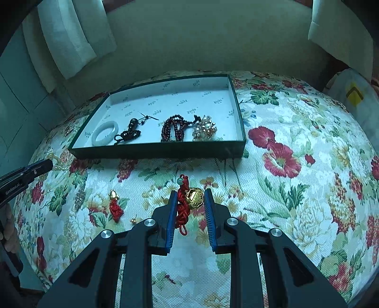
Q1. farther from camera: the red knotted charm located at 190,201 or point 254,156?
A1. point 254,156

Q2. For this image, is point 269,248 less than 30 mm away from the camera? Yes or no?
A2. no

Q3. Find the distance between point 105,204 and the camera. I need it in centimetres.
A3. 17.8

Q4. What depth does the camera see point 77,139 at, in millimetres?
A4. 248

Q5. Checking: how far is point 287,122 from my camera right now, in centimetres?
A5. 21.9

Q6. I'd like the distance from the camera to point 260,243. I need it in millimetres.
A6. 62

